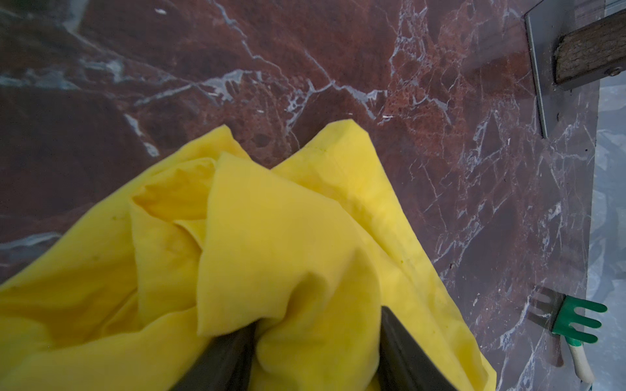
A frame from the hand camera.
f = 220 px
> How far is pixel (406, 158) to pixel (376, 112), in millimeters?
43
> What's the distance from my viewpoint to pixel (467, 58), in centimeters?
19.8
